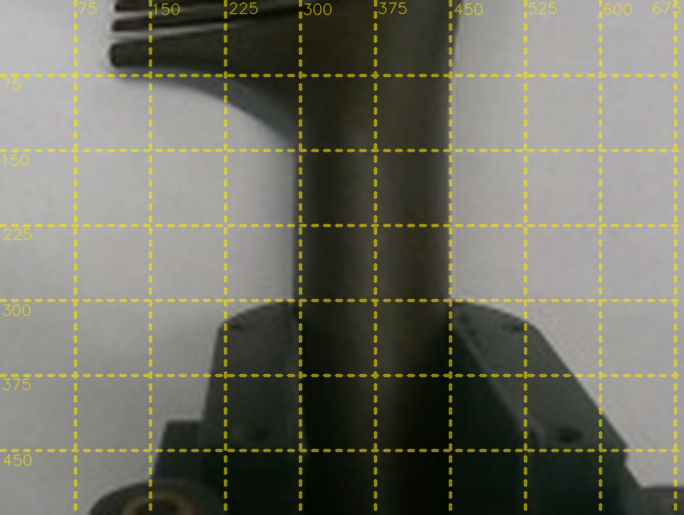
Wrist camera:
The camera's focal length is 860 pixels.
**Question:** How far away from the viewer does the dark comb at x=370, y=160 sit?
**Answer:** 9.1 centimetres

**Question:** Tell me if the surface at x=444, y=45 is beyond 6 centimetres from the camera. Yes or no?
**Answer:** Yes

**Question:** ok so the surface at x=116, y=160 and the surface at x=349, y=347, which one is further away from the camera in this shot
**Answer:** The surface at x=116, y=160

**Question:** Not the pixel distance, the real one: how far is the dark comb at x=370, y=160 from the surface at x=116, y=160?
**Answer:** 4.3 centimetres

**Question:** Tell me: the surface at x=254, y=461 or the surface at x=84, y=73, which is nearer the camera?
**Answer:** The surface at x=254, y=461

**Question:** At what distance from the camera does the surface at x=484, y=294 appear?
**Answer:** 11.3 centimetres

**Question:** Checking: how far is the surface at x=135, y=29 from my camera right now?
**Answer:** 11.2 centimetres

